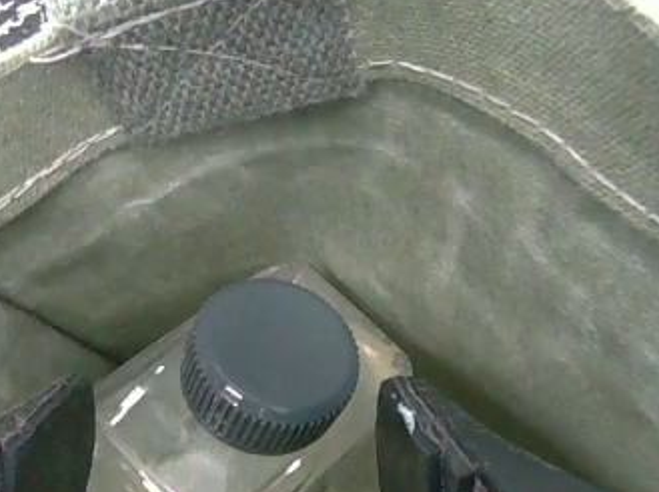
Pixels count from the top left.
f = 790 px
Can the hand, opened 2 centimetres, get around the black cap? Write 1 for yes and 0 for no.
0

